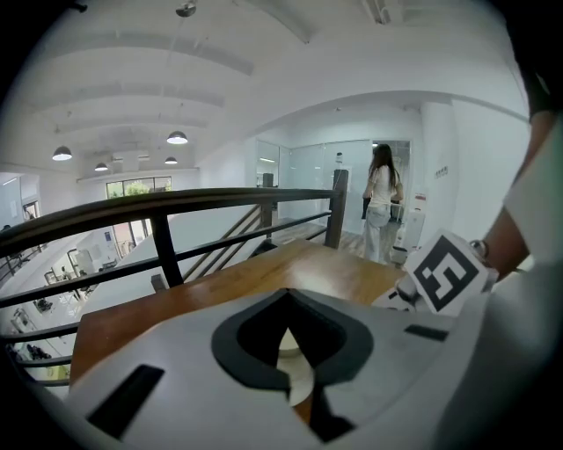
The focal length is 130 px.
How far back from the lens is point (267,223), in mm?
around 2588 millimetres

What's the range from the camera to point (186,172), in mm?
around 4603 millimetres

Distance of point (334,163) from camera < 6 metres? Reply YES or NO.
YES

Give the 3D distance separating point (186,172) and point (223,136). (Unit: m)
around 2.903 metres

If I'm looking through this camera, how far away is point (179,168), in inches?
around 170.3 inches

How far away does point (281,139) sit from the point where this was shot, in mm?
around 3597 millimetres

